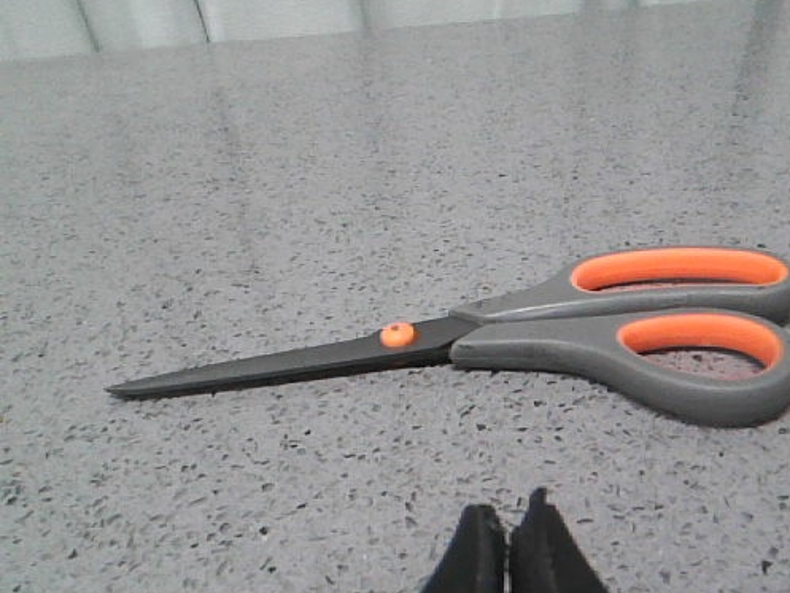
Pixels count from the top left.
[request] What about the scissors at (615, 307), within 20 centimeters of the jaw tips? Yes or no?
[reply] yes
